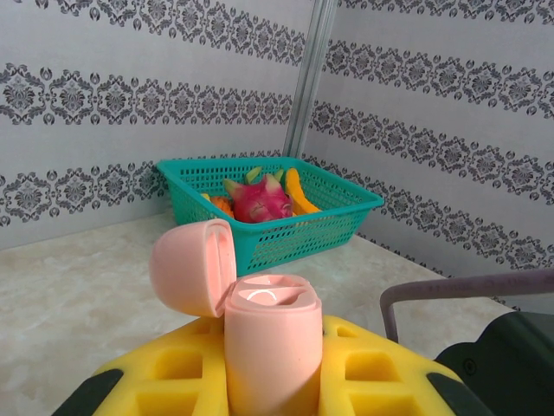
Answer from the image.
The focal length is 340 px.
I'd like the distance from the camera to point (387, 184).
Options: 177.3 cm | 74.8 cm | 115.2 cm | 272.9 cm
74.8 cm
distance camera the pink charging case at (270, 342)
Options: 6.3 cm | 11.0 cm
6.3 cm
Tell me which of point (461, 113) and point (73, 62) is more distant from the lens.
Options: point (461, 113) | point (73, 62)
point (461, 113)
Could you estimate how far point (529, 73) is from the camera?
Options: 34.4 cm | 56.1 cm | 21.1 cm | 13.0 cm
56.1 cm
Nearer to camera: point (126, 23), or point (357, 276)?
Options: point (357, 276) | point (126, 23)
point (126, 23)
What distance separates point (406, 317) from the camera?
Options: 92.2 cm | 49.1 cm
49.1 cm
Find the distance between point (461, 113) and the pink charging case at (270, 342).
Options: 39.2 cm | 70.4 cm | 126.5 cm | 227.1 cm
70.4 cm
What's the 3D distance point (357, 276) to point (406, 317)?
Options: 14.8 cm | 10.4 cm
10.4 cm
